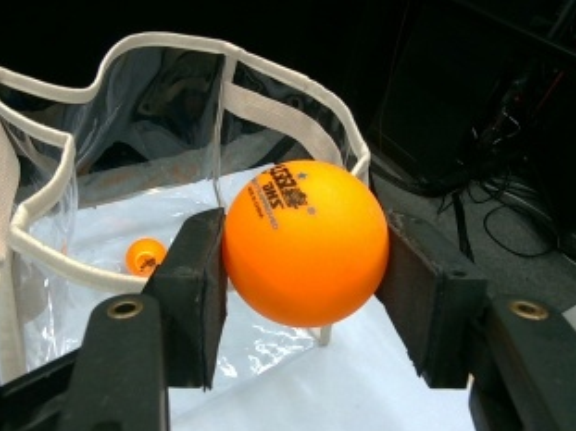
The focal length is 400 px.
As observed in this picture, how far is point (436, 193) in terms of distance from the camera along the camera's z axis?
165.0 centimetres

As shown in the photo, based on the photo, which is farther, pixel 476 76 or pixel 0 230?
pixel 476 76

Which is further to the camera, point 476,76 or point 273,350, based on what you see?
point 476,76

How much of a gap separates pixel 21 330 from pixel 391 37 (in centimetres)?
144.3

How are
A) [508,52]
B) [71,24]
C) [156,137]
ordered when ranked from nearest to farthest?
[156,137], [71,24], [508,52]

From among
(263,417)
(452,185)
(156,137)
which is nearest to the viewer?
(263,417)

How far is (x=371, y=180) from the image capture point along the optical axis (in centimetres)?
168.6

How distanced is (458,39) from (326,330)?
128.3 centimetres

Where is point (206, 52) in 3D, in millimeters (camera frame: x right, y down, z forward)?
(-69, -138, 338)

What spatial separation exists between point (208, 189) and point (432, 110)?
1250 millimetres

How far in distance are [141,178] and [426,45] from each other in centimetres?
127.8

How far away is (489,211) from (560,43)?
2.828 feet

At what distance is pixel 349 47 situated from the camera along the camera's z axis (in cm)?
144.1

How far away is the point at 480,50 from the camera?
1310 millimetres

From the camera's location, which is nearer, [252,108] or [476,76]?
[252,108]

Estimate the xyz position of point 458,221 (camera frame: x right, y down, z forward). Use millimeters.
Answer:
(656, 22, 1583)

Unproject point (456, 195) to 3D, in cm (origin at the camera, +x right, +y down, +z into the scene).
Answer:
(68.6, -8.3, 167.2)

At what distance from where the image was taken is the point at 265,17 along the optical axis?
1.240 m

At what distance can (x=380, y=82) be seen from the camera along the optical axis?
1492 mm

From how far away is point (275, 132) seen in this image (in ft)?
1.279

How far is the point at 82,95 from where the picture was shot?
273 mm

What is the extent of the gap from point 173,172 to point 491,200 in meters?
1.599

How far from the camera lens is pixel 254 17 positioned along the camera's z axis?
48.22 inches
